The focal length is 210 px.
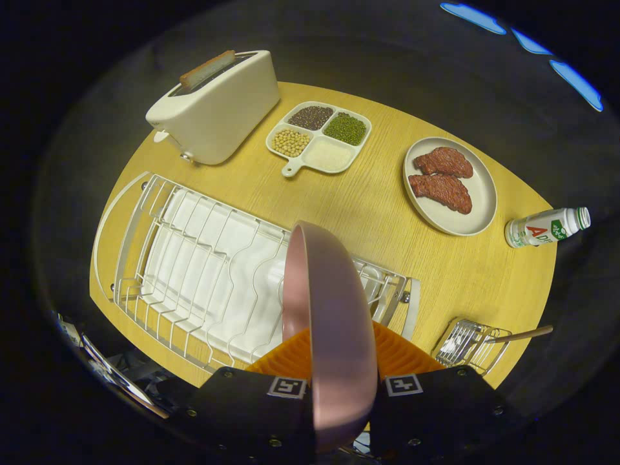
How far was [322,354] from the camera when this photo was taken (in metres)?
0.07

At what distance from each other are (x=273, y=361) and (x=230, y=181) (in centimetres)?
32.1

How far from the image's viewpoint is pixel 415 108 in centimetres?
34.0

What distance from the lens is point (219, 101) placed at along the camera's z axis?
21.7 centimetres

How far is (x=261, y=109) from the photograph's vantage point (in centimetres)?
31.8

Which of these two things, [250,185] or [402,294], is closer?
[402,294]

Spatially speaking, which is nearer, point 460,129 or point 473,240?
point 473,240

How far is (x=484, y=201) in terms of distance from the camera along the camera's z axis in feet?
0.96

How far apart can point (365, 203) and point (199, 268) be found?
283 millimetres

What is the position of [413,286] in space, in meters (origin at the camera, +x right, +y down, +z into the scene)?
(0.100, 0.061, 0.184)

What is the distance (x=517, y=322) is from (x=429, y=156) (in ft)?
1.45

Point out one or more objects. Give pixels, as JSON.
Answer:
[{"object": "wire basket", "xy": [469, 345]}]

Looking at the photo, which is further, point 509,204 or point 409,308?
point 509,204

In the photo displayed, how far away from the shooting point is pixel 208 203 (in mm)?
314

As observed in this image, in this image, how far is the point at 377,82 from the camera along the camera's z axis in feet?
1.05

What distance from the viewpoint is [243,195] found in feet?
1.06

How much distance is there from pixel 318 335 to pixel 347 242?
23.6 centimetres

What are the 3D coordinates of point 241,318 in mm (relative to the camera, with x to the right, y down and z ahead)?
(-105, 142, 278)
